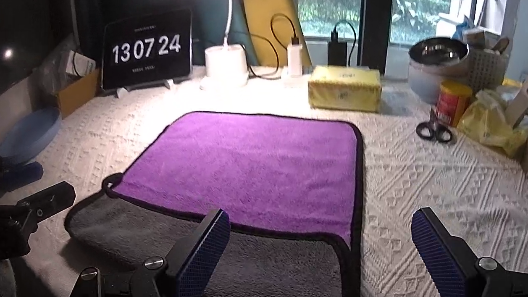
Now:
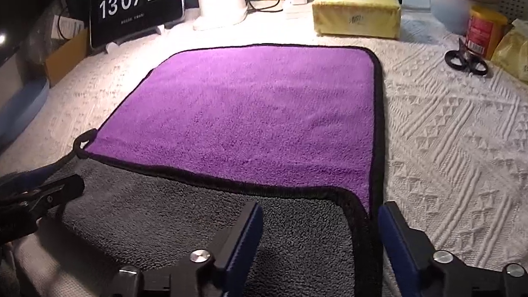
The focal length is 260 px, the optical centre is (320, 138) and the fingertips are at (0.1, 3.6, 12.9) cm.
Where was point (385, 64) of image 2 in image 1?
[366, 137]
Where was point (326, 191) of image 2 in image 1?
[320, 235]
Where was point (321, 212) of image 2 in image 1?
[318, 248]
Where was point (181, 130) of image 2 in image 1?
[204, 185]
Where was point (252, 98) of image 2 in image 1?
[261, 164]
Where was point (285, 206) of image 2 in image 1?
[292, 245]
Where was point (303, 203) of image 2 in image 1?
[304, 243]
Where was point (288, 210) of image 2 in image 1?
[294, 248]
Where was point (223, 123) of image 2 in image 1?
[239, 182]
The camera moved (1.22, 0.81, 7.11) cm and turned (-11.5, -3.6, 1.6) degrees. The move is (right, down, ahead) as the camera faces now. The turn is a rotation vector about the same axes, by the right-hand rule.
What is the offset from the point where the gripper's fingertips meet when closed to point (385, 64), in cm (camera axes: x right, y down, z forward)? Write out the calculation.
In image 1: (366, 137)
Lens distortion: too large to triangulate
Depth ≈ 27.8 cm
Right of the camera ≈ 7.3 cm
Down from the camera ≈ -8.3 cm
From the fingertips = (right, down, depth) - fingertips = (7.3, -8.3, 27.8) - (0.1, 3.6, 12.9) = (7.2, -11.9, 14.9) cm
If I closed now, would that point be between the fingertips? no
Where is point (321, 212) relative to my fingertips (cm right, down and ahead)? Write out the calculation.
In image 1: (318, 248)
Lens distortion: too large to triangulate
Depth ≈ 13.5 cm
Right of the camera ≈ 0.1 cm
Down from the camera ≈ 4.0 cm
From the fingertips = (right, down, depth) - fingertips = (0.1, 4.0, 13.5) - (0.1, 3.6, 12.9) = (0.0, 0.4, 0.6) cm
If I closed now, would that point be between the fingertips? yes
